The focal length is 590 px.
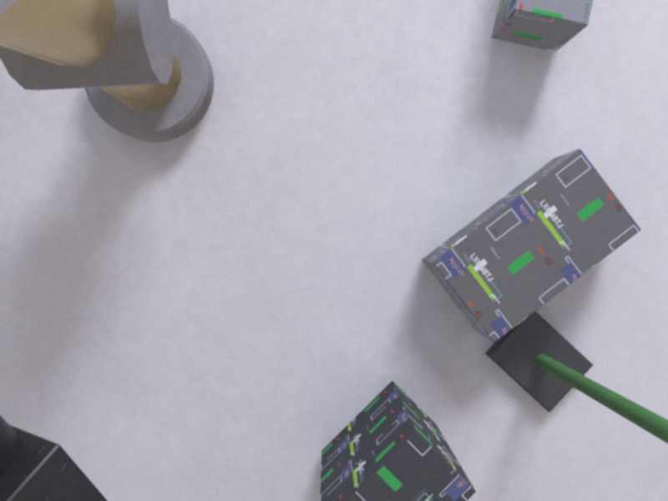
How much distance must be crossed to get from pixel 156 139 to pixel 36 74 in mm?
170

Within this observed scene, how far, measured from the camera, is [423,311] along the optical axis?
59.5cm

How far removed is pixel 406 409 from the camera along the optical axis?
0.495m

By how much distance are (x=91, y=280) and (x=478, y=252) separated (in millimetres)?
380

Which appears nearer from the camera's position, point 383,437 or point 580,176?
point 383,437

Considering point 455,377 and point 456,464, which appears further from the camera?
point 455,377

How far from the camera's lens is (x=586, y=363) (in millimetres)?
583

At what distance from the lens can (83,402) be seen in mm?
593

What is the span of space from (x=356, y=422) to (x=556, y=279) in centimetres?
23.3

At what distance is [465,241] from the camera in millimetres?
531

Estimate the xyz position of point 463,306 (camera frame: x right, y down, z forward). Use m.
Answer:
(0.122, 0.053, 0.554)

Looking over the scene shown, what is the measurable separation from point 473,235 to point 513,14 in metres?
0.202

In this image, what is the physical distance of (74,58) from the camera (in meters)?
0.377

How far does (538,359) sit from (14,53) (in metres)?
0.510

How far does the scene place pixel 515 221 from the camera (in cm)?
53.1

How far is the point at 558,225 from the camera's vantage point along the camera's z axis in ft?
1.745

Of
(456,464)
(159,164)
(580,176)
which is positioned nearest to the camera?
(456,464)

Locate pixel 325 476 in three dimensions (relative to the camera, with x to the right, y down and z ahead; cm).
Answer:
(-0.8, 20.0, 52.0)

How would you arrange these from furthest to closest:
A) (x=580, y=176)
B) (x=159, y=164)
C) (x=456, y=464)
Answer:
(x=159, y=164)
(x=580, y=176)
(x=456, y=464)

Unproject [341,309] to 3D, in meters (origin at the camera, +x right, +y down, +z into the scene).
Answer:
(0.007, 0.060, 0.594)

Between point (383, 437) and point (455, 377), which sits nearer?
point (383, 437)

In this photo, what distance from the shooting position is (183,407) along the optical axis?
1.950 feet

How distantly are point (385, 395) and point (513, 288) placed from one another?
160 mm
